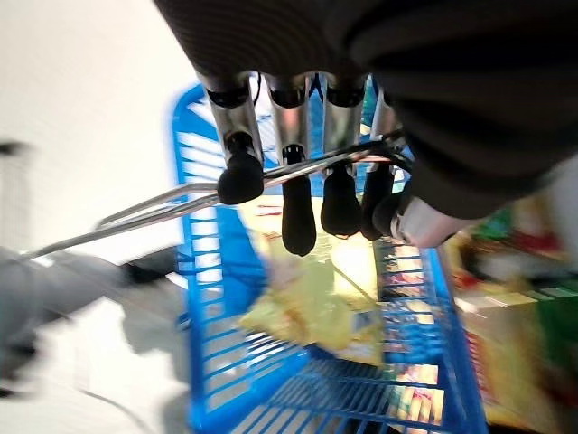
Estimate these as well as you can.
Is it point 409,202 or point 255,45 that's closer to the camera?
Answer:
Point 255,45
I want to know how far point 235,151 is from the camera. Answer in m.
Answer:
Approximately 0.118 m
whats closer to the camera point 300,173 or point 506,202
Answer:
Point 506,202
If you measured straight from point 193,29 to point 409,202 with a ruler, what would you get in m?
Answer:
Approximately 0.075 m
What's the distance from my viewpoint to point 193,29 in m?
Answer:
Approximately 0.067 m
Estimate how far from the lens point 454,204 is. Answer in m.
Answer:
Approximately 0.075 m
